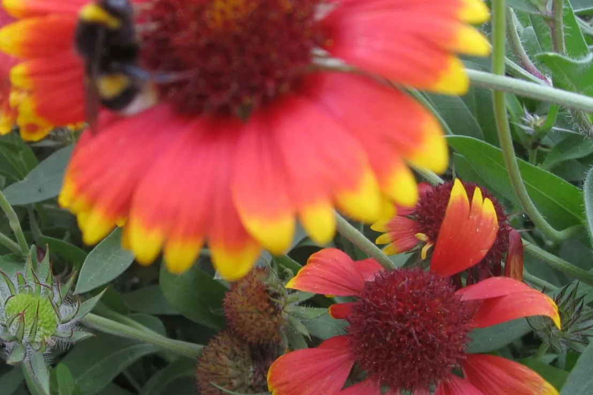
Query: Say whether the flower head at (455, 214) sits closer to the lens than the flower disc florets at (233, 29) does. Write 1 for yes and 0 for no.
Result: 0
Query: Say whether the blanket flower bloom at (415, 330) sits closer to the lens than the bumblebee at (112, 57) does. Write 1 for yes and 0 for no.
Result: 0
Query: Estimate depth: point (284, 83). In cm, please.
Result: In this image, the depth of point (284, 83) is roughly 15.2 cm.
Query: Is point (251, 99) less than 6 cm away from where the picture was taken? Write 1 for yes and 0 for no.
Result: 0
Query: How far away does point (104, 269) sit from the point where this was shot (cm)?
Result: Looking through the camera, point (104, 269) is about 23.1 cm away.
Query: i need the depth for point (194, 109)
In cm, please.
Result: The z-distance from the camera to point (194, 109) is 15.7 cm.
